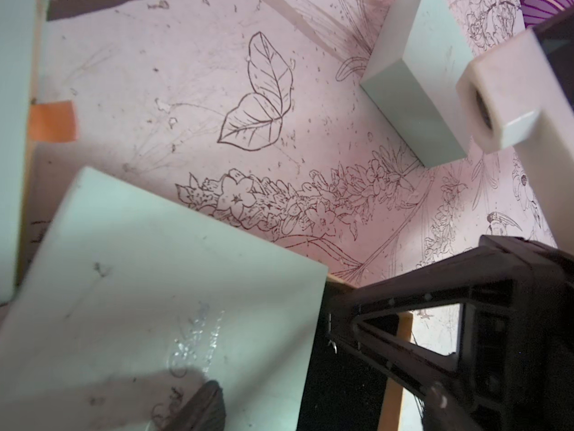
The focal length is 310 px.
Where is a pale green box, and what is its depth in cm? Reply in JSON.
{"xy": [422, 54], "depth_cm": 20.3}
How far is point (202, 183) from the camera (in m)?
0.137
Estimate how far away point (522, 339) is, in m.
0.101
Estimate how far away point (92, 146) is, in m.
0.112
